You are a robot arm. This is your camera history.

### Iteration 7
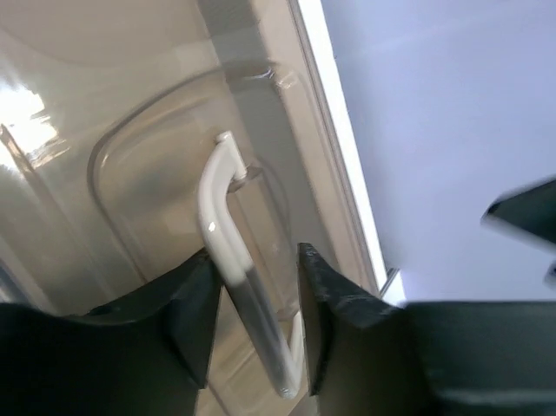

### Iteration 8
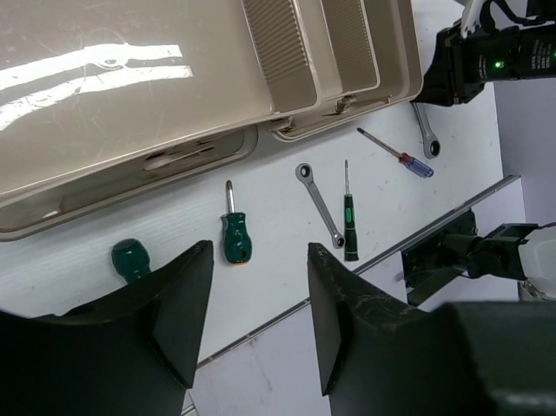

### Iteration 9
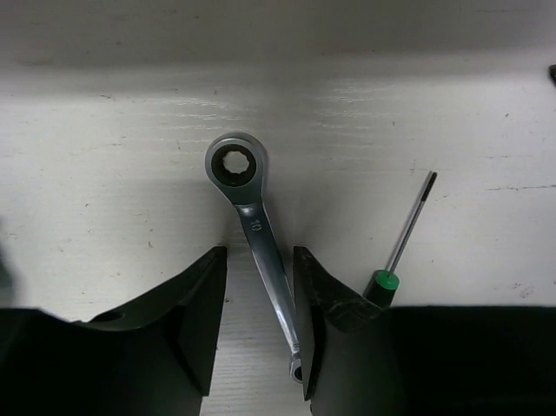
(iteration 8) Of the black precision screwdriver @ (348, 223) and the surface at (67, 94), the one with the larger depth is the black precision screwdriver @ (348, 223).
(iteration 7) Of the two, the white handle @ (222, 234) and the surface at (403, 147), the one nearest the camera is the white handle @ (222, 234).
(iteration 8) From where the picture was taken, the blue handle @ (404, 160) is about 54.1 centimetres away.
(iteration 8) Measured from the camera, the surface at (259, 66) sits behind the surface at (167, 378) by 11.3 centimetres.
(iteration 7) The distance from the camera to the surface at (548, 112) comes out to 51.3 centimetres.
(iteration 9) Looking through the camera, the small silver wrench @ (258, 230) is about 14.1 centimetres away.
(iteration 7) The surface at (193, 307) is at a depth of 9.7 centimetres.
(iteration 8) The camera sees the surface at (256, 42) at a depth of 19.6 centimetres.
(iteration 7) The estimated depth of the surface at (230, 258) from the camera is 11.6 centimetres.
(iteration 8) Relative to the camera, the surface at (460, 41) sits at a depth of 42.7 centimetres.
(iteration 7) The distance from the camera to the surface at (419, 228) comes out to 74.5 centimetres.
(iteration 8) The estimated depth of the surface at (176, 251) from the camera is 38.2 centimetres.
